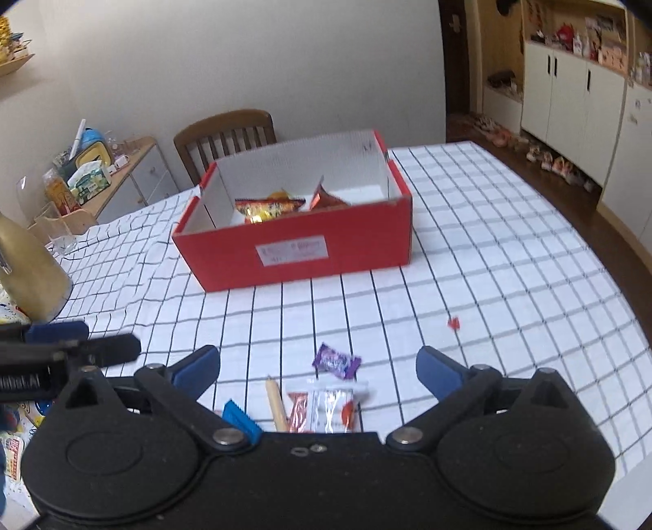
Please estimate how far pixel 346,139 lies from pixel 270,202. Answer in centimeters. -> 16.4 centimeters
Which is at a greater distance from the camera, pixel 160,235 or pixel 288,409? -> Pixel 160,235
Let me know the depth of pixel 362,272. Answer in centimeters. -> 37.6 centimeters
Compare the depth of pixel 346,139 and pixel 152,104. Which is farther? -> Pixel 152,104
